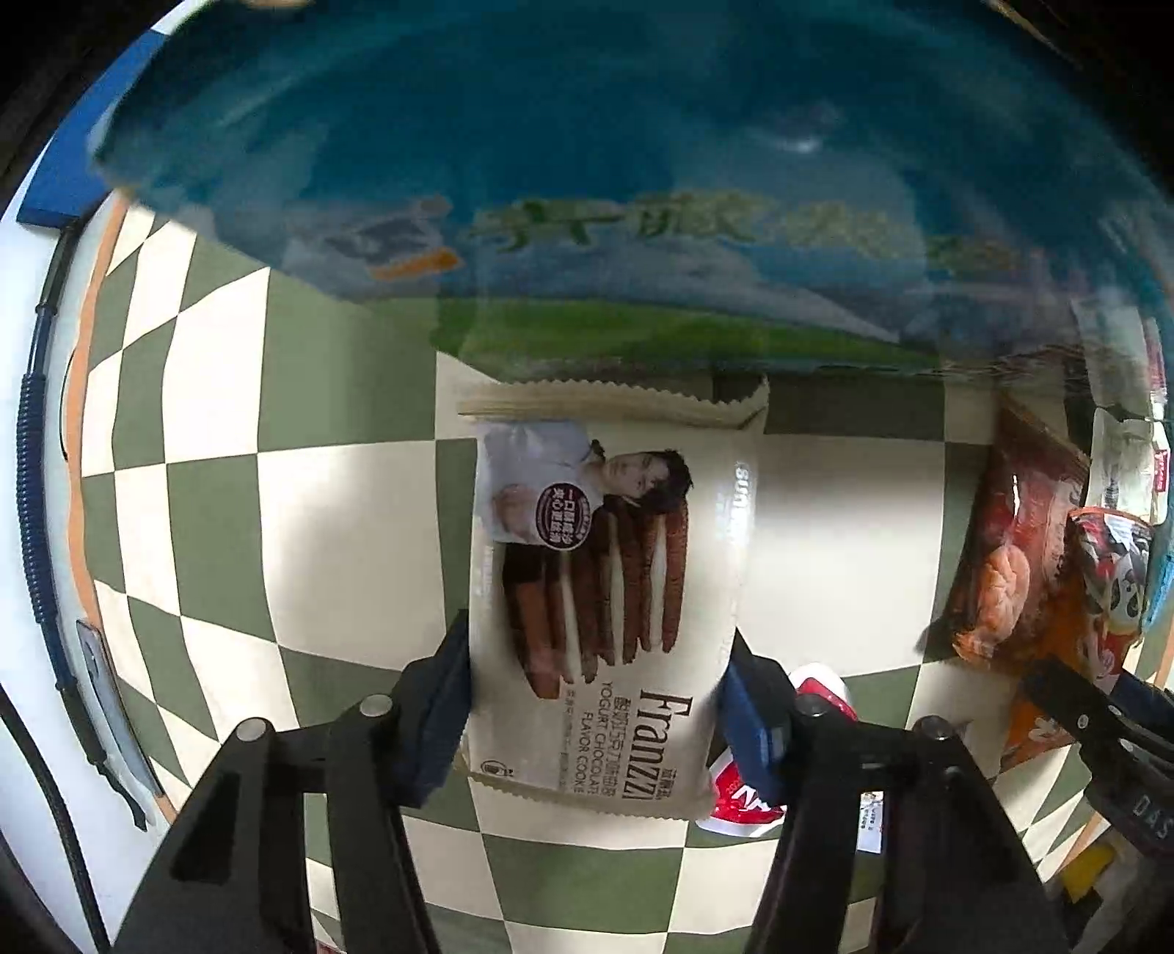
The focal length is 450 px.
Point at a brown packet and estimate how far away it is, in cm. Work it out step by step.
Pixel: (601, 621)
Endpoints: (469, 596), (736, 602)
Apparent span = √((736 − 469)² + (602 − 596)²) = 267 px
True span ≈ 5.9 cm
Depth = focal length × true span / apparent span = 450 × 5.9 / 267 = 9.9 cm
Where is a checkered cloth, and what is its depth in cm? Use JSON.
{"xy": [279, 455], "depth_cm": 12.8}
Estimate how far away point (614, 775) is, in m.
0.090
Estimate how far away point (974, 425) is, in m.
0.102
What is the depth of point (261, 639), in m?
0.134
